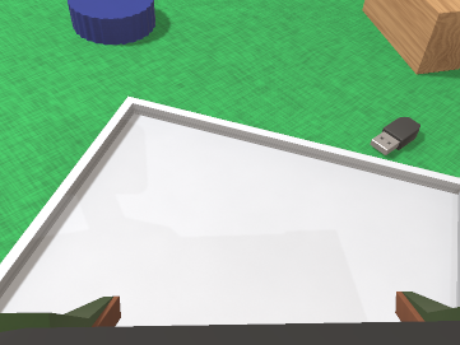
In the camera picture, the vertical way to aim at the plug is up.
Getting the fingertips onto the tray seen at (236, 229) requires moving 10 mm to the left, 2 mm up and 89 mm forward.
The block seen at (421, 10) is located 263 mm from the end effector's fingertips.
